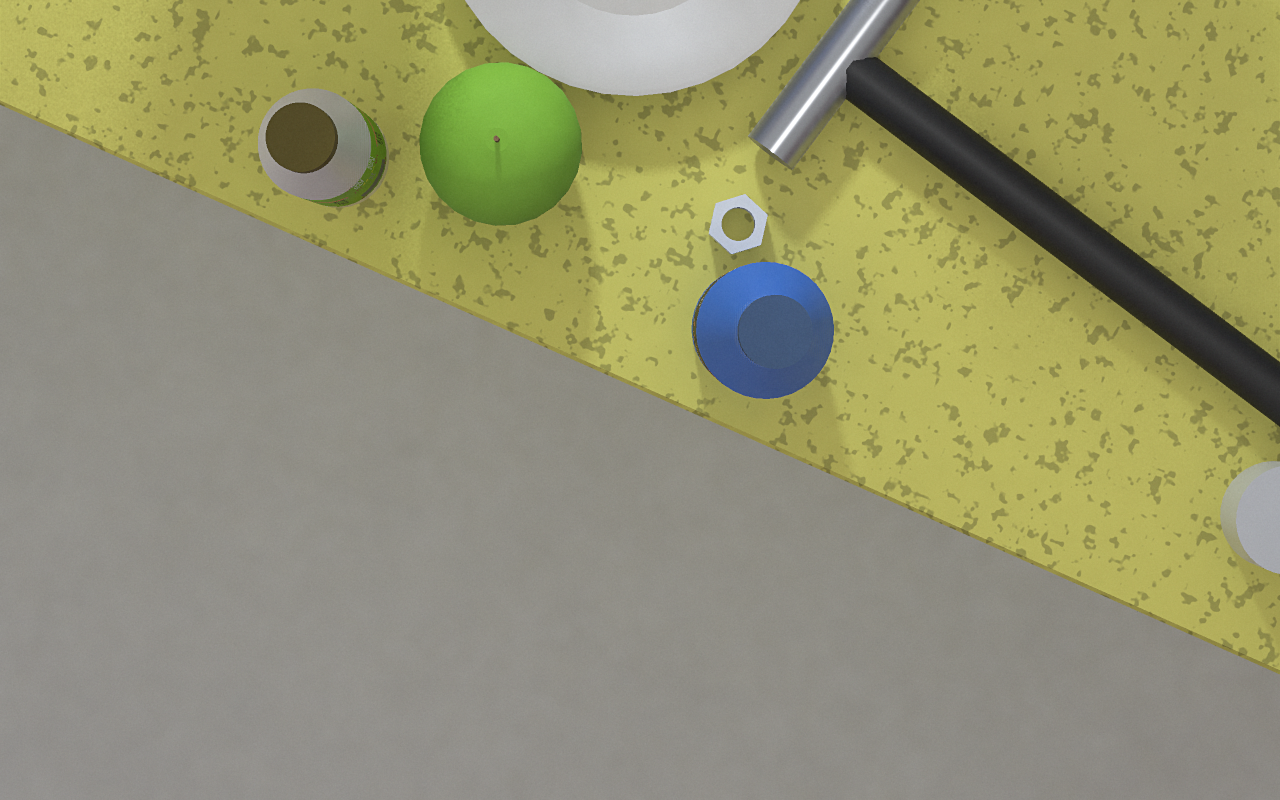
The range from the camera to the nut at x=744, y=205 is 134 centimeters.
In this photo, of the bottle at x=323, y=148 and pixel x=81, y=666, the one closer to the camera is the bottle at x=323, y=148.
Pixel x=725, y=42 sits 134 centimeters from the camera.
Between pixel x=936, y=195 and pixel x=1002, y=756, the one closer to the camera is pixel x=936, y=195.
